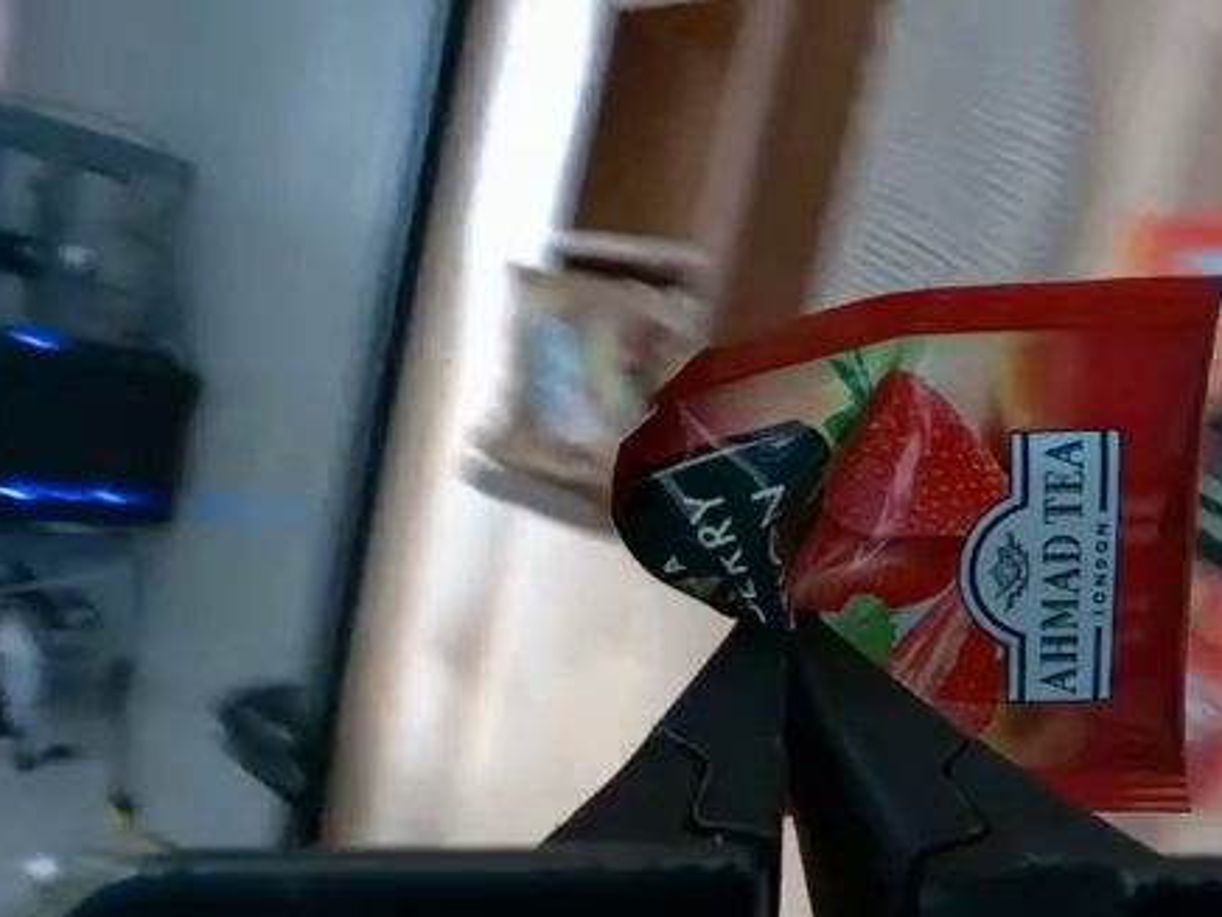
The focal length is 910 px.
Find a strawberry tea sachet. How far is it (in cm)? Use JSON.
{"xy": [990, 562], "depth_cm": 10.5}
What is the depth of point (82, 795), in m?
2.932
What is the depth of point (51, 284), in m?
2.772
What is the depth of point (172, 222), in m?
2.739
